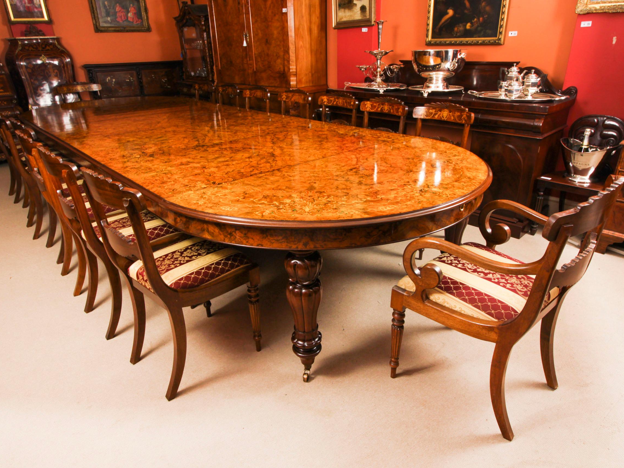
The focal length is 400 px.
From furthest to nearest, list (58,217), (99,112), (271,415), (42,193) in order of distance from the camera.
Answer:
(99,112) → (58,217) → (42,193) → (271,415)

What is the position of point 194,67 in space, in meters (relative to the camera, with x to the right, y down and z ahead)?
(-1.71, -2.42, 5.77)

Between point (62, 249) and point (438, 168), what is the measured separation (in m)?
2.40

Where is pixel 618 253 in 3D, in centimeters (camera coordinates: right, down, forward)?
(195, 12, 259)

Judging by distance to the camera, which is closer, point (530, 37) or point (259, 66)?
point (530, 37)

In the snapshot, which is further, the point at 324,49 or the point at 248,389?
the point at 324,49

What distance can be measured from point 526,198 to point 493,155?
369 mm

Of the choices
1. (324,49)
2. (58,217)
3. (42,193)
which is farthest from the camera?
(324,49)

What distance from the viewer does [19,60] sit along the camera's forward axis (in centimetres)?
493

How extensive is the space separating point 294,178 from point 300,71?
2.99 metres

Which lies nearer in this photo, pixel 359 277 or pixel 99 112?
pixel 359 277

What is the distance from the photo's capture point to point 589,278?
2.34 meters

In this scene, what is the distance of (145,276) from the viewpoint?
4.86 ft

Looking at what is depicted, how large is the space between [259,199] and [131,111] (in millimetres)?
2621

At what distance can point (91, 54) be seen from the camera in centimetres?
566

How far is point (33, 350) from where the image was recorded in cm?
188

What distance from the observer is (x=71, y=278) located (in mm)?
2493

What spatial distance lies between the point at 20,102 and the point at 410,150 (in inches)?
218

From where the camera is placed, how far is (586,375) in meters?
1.67

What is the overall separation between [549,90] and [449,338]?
212 cm

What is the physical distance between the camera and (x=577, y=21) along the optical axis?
2.68 meters

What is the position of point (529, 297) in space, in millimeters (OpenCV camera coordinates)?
(631, 183, 1174)

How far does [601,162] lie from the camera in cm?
269
